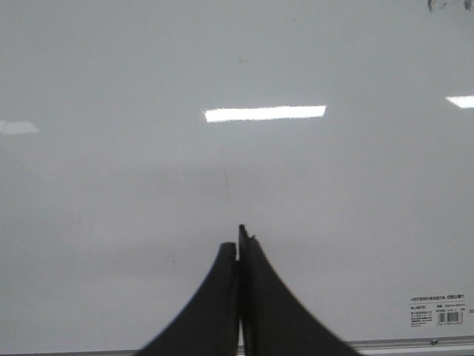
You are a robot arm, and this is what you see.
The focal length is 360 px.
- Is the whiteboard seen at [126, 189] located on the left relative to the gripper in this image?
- Yep
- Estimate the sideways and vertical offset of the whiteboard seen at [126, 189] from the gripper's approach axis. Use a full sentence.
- Aligning the claw with the whiteboard seen at [126, 189] in gripper coordinates takes 10 centimetres left and 5 centimetres down.
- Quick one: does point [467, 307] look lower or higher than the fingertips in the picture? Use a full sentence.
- Point [467, 307] is lower in the picture.
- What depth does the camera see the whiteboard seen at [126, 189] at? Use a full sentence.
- Looking through the camera, the whiteboard seen at [126, 189] is about 31 centimetres away.
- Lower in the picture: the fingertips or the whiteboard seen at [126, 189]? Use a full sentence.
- The fingertips are lower in the picture.
